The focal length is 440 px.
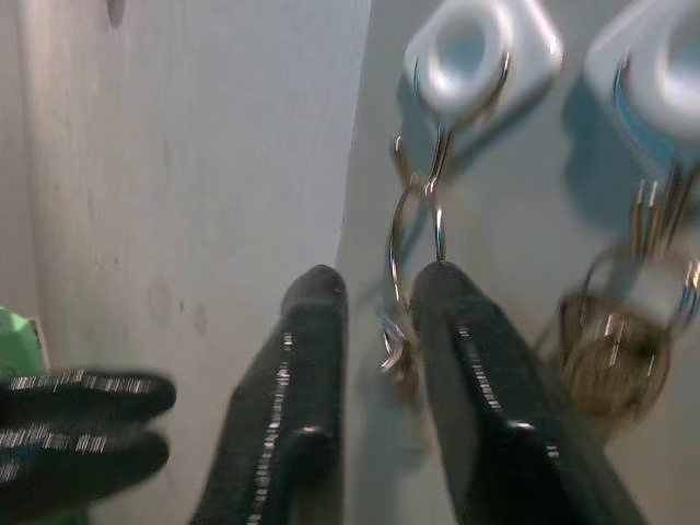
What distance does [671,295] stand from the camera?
9.1cm

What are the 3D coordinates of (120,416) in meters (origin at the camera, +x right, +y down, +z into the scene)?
(-0.075, 0.052, 0.144)

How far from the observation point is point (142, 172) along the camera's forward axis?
0.396m

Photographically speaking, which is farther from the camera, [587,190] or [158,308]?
[158,308]

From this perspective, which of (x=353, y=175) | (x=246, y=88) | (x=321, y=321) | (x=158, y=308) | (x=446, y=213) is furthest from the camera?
(x=158, y=308)

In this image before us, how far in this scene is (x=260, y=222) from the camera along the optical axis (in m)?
0.243

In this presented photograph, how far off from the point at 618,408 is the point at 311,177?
0.480ft

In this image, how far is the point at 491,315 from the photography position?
77 millimetres

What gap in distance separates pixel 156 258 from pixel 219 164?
162 mm

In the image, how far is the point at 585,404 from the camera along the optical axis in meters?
0.103

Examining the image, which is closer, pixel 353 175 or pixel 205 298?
pixel 353 175

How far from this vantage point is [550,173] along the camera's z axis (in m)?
0.114

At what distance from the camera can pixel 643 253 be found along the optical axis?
9.5 cm

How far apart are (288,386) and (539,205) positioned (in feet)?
0.289

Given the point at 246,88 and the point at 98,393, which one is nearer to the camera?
the point at 98,393

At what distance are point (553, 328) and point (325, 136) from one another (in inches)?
4.77

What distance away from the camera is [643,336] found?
0.093m

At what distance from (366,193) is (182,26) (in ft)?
0.695

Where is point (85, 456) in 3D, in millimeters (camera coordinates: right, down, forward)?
(-81, 61, 135)

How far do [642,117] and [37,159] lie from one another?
3.422 feet

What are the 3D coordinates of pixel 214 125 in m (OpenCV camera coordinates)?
(-0.083, -0.081, 0.271)

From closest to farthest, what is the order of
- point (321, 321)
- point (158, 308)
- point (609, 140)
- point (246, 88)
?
1. point (321, 321)
2. point (609, 140)
3. point (246, 88)
4. point (158, 308)

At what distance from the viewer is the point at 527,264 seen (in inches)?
4.80
